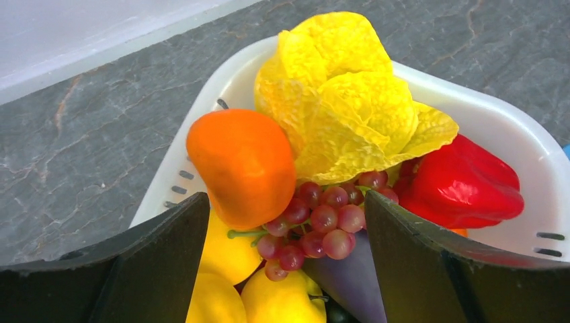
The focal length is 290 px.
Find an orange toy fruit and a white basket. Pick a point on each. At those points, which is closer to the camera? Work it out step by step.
Orange toy fruit: pixel (238, 146), depth: about 15.6 cm
White basket: pixel (497, 126), depth: about 22.3 cm
Comparison: 15.6 < 22.3
Answer: orange toy fruit
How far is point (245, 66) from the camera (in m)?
0.22
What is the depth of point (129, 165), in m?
0.35
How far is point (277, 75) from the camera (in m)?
0.18
